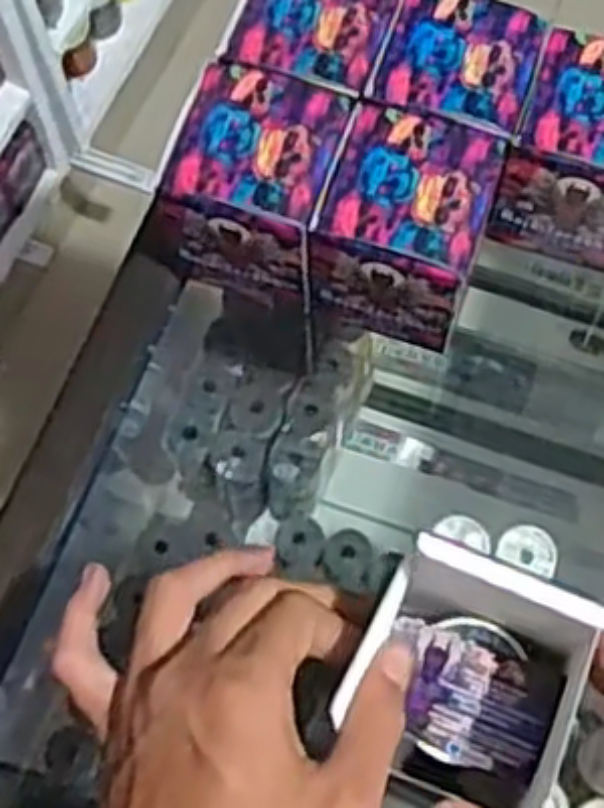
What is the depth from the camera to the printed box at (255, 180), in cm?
56.8
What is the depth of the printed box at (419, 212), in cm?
55.8
